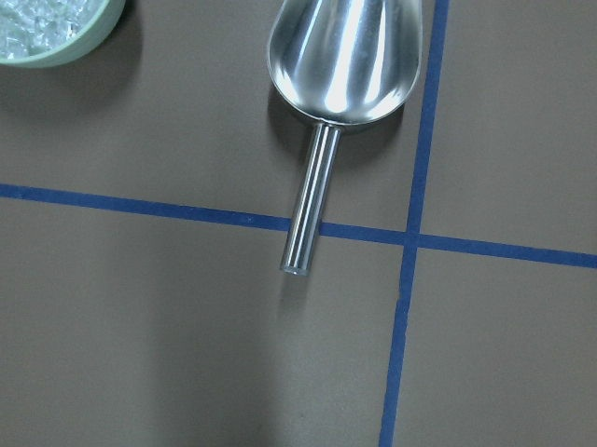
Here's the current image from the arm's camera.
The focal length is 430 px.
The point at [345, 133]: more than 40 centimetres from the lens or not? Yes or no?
No.
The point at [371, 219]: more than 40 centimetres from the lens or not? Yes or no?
No.
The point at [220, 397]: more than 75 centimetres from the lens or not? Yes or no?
No.
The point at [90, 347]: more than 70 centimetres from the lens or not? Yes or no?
No.
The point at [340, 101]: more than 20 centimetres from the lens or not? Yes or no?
Yes.
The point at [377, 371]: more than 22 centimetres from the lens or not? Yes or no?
Yes.
